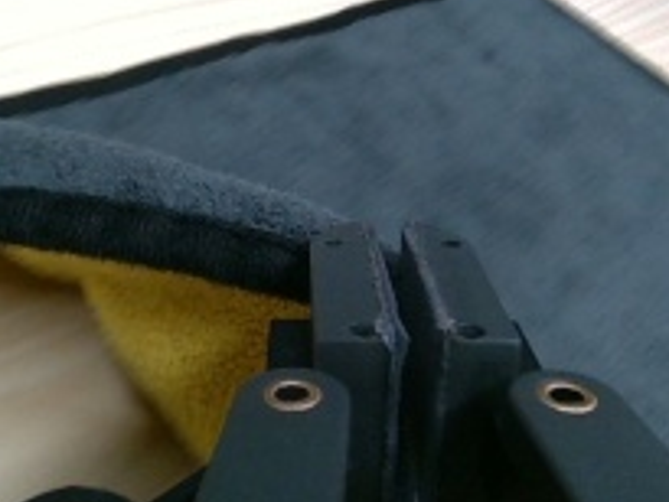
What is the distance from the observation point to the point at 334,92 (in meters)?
0.262

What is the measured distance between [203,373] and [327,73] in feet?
0.520

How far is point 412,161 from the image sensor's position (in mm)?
246

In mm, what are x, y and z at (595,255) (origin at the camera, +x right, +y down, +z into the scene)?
(88, 2, 240)

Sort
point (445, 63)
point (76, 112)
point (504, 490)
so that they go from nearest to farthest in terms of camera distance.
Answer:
point (504, 490)
point (76, 112)
point (445, 63)

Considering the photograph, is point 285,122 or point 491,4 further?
point 491,4

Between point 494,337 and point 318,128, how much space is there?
176mm

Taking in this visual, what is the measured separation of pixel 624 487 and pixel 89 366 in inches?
5.22

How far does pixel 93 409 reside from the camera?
0.157m

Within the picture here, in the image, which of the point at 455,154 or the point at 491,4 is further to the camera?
the point at 491,4

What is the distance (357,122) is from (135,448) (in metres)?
0.143

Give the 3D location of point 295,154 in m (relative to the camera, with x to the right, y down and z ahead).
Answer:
(-0.013, -0.032, 0.232)

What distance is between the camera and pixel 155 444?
0.512ft

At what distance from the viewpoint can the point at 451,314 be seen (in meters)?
0.082

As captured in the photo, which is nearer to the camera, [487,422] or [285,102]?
[487,422]

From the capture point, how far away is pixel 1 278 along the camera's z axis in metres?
0.170

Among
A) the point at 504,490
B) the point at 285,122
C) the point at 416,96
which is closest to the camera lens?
the point at 504,490

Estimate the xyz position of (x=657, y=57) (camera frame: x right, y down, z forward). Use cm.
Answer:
(16.9, -10.2, 37.0)

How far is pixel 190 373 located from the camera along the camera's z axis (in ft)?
0.468

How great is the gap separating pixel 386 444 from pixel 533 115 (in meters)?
0.235

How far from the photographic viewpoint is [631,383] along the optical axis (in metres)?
0.206

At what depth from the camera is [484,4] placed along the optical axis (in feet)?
1.130
